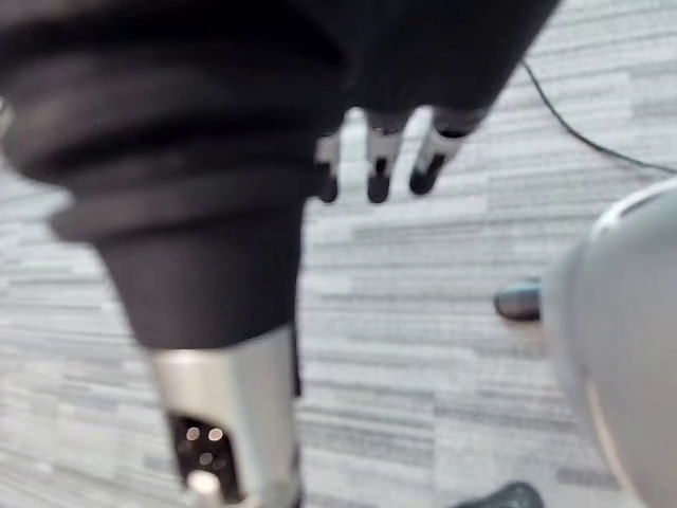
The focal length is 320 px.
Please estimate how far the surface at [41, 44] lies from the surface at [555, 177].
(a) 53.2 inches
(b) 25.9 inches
(b)
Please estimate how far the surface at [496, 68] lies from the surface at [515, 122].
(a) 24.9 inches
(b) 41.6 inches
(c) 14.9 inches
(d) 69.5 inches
(a)
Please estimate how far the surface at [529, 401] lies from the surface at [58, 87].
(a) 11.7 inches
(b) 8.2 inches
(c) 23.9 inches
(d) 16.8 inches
(c)
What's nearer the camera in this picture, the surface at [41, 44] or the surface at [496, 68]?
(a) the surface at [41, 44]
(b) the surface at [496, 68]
(a)
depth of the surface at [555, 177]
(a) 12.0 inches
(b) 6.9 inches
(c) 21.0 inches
(c)
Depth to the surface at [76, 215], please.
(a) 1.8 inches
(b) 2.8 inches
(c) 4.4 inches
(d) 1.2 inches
(a)
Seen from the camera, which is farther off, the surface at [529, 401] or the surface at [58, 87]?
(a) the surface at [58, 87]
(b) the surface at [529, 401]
(b)
